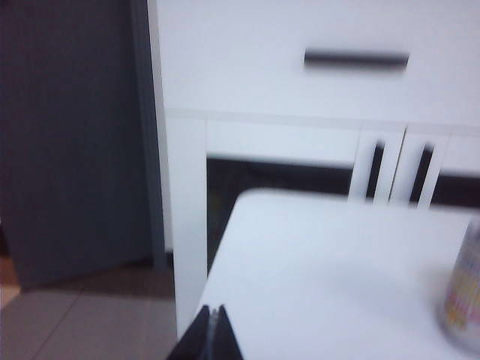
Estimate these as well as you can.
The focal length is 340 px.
(1) Determine if the end effector, advanced 8 centimeters along its pointing direction, would still be short of the blurred can at (465, 301). True or false?
Solution: True
(2) Does the end effector have to travel left to line up with the blurred can at (465, 301)? True or false?
Solution: False
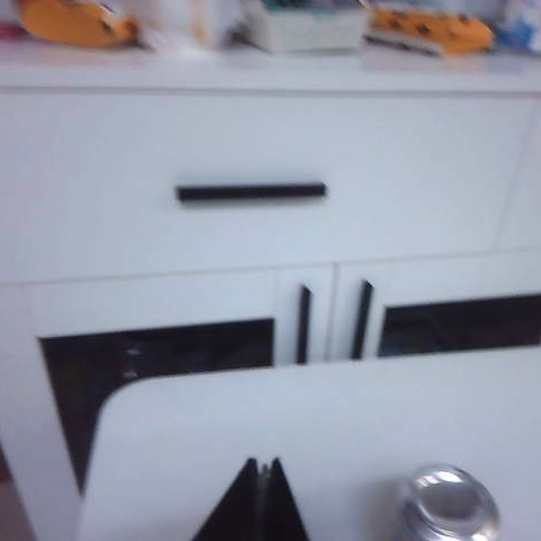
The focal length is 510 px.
(3) Determine if the end effector, advanced 60 centimeters along its pointing direction, would still be short of the drawer at (112, 179). True or false?
Solution: False
(4) Does the end effector have to travel left to line up with the drawer at (112, 179)? True or false?
Solution: True
